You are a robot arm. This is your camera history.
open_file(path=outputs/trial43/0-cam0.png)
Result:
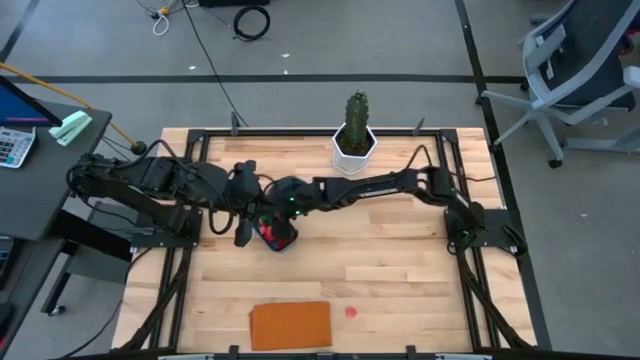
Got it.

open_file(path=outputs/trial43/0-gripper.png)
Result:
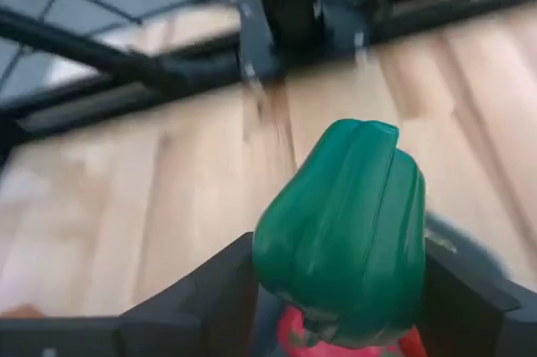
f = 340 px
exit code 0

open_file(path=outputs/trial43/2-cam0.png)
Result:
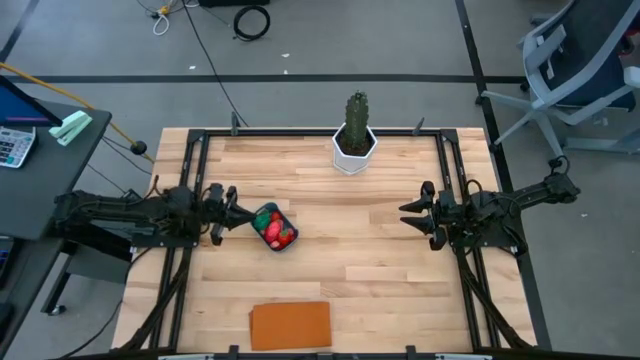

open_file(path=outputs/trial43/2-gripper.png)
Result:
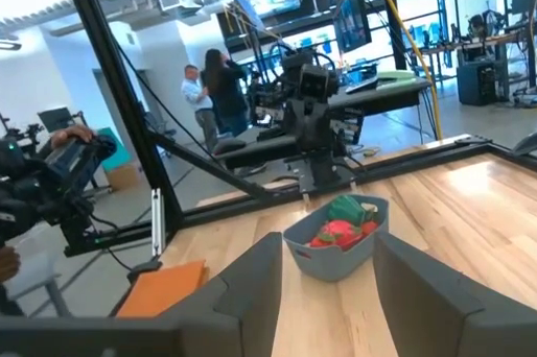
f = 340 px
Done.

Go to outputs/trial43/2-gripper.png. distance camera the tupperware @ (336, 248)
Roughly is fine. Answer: 43 cm.
